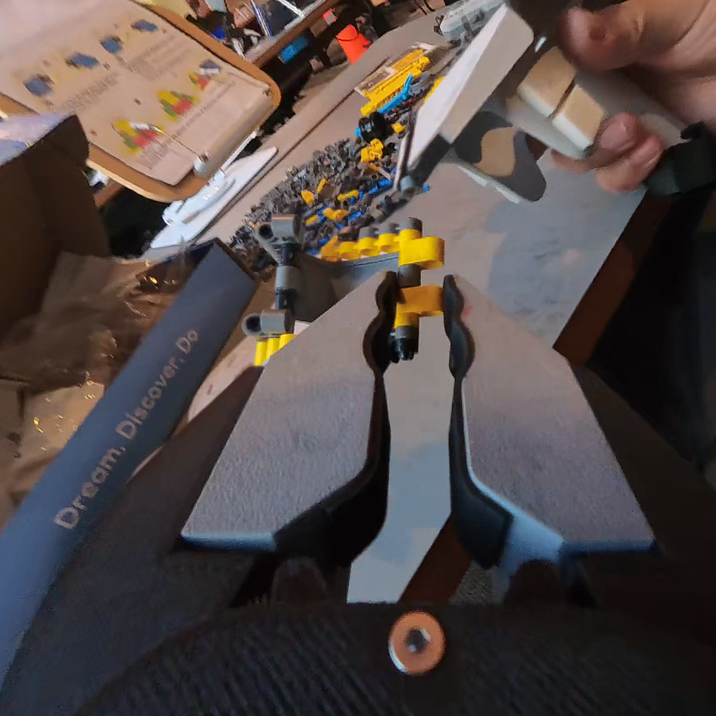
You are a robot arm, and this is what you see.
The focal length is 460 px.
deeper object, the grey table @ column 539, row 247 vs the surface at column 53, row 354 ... the surface at column 53, row 354
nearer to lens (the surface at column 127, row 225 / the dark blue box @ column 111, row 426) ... the dark blue box @ column 111, row 426
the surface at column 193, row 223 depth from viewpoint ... 73.0 centimeters
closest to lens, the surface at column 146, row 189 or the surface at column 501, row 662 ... the surface at column 501, row 662
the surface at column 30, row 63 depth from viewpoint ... 58.1 centimeters
